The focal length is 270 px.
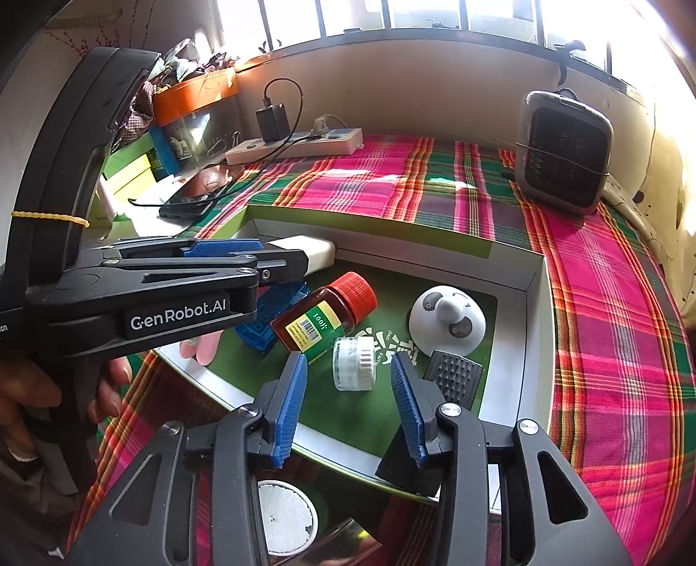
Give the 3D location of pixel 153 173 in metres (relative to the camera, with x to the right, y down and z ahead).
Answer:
(-0.457, -0.281, 0.467)

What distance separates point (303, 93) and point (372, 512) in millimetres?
653

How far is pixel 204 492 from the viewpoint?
100 millimetres

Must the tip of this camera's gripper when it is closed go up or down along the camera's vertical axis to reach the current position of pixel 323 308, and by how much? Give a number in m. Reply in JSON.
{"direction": "up", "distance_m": 0.028}

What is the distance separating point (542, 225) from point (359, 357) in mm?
234

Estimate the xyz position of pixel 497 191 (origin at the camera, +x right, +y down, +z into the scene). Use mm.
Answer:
(177, -118, 263)

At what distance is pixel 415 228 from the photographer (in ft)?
0.556

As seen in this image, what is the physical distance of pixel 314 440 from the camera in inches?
4.69

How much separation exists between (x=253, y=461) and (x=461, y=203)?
0.273 m

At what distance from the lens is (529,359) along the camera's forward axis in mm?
122

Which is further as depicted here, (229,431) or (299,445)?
(299,445)

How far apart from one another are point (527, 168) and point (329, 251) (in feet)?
0.805

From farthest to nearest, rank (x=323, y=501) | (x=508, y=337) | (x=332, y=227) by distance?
(x=332, y=227)
(x=508, y=337)
(x=323, y=501)

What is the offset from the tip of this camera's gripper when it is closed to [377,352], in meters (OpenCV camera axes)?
(0.017, -0.002, 0.020)

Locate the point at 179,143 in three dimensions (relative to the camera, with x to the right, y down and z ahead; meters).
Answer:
(-0.399, -0.353, 0.475)

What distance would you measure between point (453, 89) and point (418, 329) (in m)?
0.448

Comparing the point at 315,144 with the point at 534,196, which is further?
the point at 315,144

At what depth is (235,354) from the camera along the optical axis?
6.25 inches

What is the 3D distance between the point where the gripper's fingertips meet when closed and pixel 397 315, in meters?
0.051

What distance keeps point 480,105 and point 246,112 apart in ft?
1.778

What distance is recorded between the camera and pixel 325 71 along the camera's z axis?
0.406 meters

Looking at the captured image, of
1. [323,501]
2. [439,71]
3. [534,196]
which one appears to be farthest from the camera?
[439,71]

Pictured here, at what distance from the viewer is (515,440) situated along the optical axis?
0.060 m

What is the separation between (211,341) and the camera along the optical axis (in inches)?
5.90

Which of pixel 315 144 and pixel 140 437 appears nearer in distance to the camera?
pixel 140 437

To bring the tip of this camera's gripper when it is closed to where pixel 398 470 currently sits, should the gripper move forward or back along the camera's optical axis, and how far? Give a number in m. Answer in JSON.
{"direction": "back", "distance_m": 0.042}

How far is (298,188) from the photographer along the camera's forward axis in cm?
29.8
